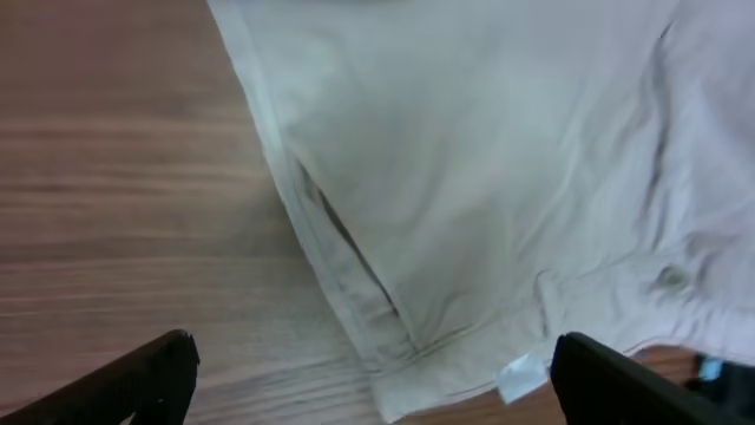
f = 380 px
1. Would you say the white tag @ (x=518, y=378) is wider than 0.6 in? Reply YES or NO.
YES
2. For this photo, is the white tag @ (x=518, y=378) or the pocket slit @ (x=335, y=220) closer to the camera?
Going with the pocket slit.
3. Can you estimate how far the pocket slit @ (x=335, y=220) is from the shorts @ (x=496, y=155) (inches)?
4.3 in or so.
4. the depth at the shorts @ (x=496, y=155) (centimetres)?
About 24.3 cm.
